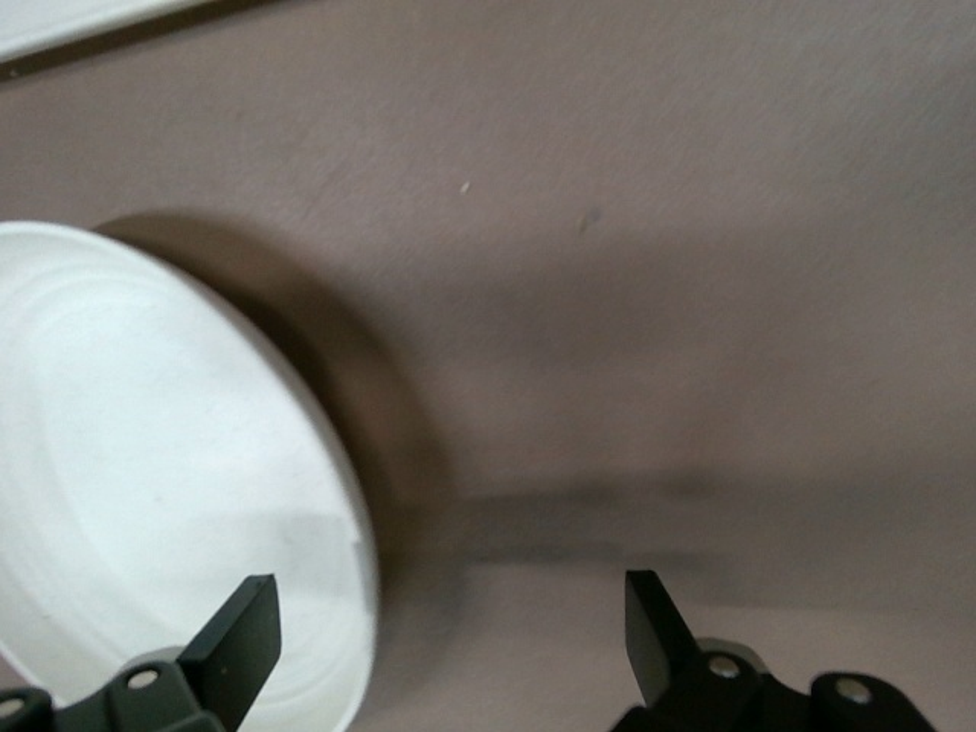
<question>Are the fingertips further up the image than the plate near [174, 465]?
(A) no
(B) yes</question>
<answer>(A)</answer>
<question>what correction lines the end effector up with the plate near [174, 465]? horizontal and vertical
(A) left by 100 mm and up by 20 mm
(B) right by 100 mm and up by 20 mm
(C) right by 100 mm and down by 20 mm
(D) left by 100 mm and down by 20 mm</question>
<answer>(A)</answer>
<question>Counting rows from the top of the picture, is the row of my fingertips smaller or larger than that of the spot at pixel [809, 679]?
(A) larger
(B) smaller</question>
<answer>(B)</answer>
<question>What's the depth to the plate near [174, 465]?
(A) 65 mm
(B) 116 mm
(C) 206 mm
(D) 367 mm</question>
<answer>(C)</answer>
